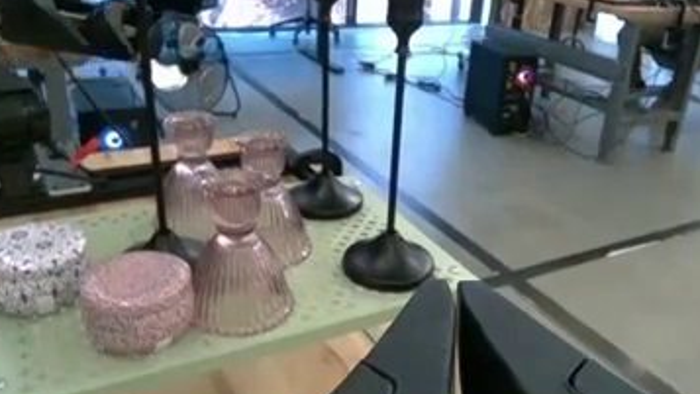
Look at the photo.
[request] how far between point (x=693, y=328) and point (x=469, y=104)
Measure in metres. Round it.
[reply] 2.2 m
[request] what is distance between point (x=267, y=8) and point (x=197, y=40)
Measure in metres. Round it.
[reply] 1.7 m
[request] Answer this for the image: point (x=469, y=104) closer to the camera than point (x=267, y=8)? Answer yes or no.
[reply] yes
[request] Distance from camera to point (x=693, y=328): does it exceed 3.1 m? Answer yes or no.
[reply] no
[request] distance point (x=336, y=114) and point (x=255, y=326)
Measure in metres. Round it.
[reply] 3.6 m
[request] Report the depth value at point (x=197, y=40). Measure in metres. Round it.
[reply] 3.7 m
